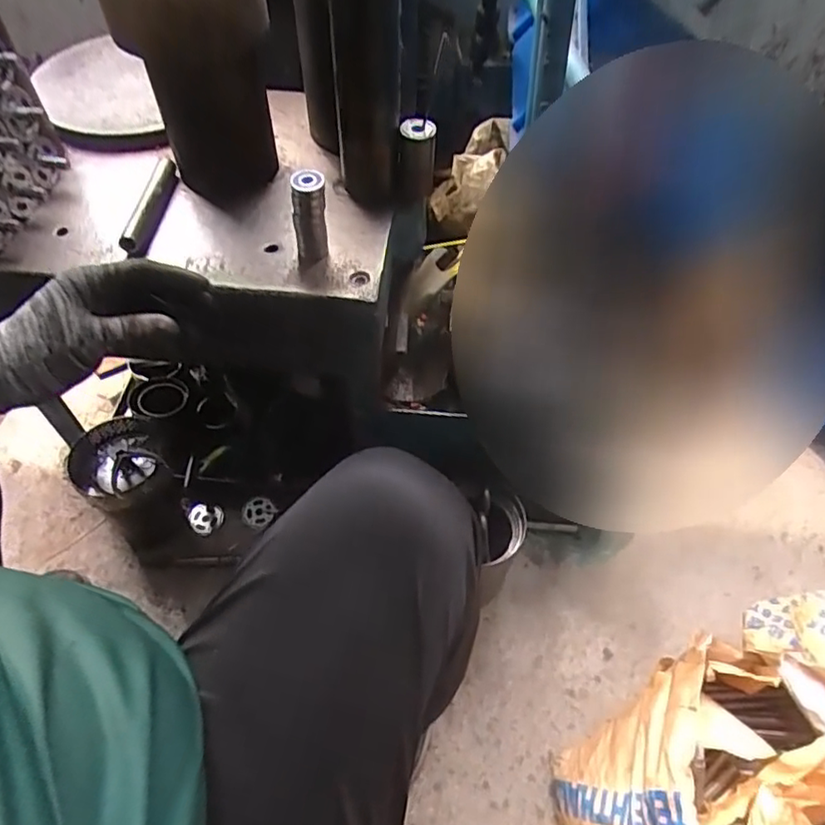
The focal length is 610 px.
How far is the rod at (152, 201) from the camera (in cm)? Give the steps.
Endpoints: (173, 159), (127, 256)
Real size ≈ 12.0 cm
Size in the image = sqrt((173 - 127)^2 + (256 - 159)^2) = 107 px
Depth = focal length * real size / size in the image = 610 * 12.0 / 107 = 68.4 cm
